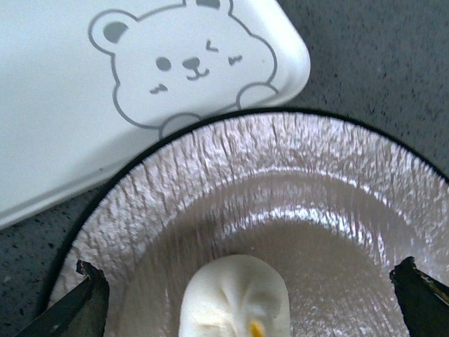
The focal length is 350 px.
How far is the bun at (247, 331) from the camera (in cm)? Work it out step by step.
True span ≈ 4.5 cm
Edge pixels: (179, 328), (289, 333)
Span in pixels = √((289 - 179)² + (333 - 328)²) = 110 px
Distance = focal length × true span / span in pixels = 350 × 4.5 / 110 = 14.3 cm
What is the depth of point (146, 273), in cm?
14.9
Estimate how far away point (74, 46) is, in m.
0.22
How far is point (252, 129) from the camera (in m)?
0.16
